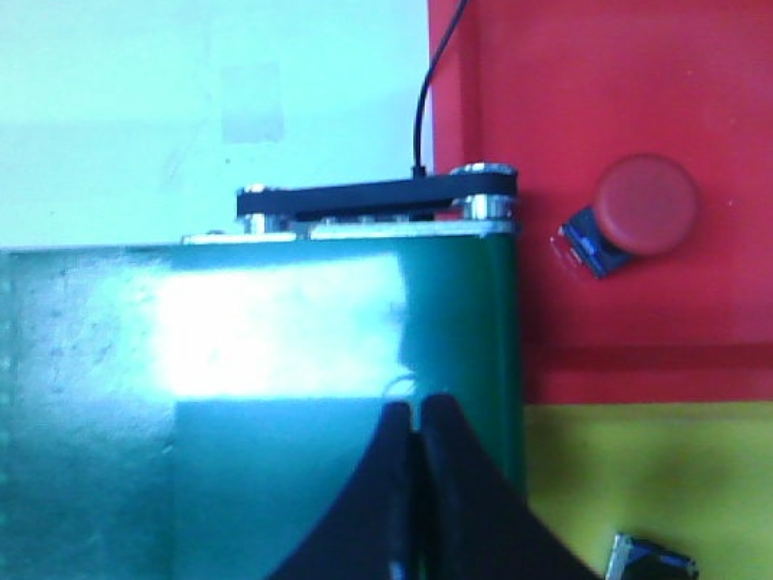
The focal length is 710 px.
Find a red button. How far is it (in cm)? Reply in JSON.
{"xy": [646, 203], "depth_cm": 25.8}
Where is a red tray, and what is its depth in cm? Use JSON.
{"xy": [721, 54], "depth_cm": 34.4}
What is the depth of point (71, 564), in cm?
26.1
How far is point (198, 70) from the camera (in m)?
0.357
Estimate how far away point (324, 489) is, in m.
0.260
